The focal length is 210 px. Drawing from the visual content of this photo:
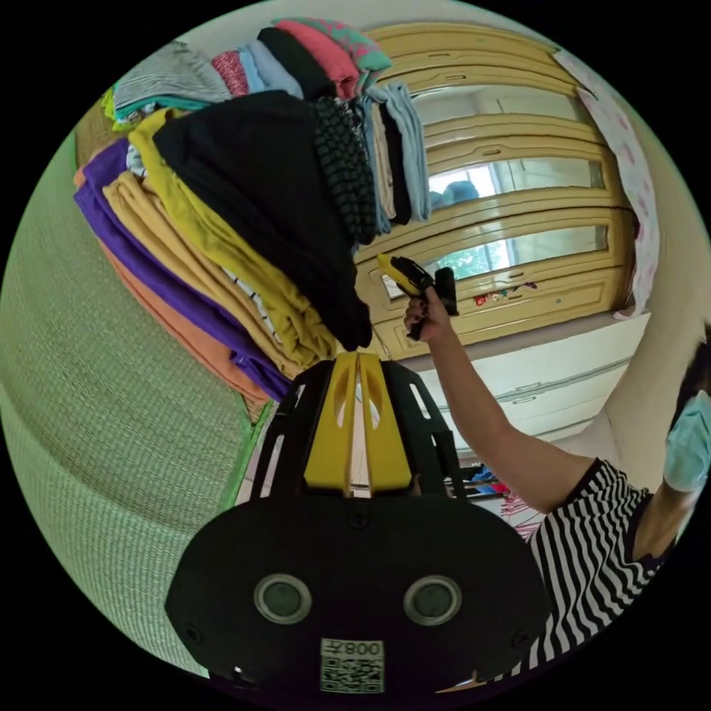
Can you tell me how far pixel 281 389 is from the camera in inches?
15.96
